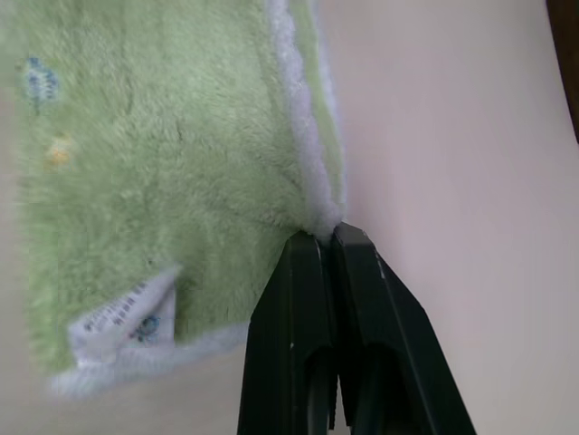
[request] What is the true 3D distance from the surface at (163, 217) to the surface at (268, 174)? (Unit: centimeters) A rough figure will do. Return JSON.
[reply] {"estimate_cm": 3}
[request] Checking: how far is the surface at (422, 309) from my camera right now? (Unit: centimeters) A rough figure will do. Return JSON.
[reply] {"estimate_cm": 7}
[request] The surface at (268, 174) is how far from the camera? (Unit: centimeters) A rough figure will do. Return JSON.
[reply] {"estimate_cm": 10}
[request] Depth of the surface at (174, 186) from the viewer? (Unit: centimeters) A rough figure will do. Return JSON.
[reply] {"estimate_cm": 10}
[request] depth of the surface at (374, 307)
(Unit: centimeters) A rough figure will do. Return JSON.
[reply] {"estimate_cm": 6}
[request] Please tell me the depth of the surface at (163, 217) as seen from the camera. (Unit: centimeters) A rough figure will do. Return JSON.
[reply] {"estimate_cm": 10}
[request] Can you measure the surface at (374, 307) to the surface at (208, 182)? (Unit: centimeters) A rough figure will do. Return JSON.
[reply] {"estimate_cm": 6}
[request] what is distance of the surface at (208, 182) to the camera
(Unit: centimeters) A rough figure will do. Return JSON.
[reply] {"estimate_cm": 10}
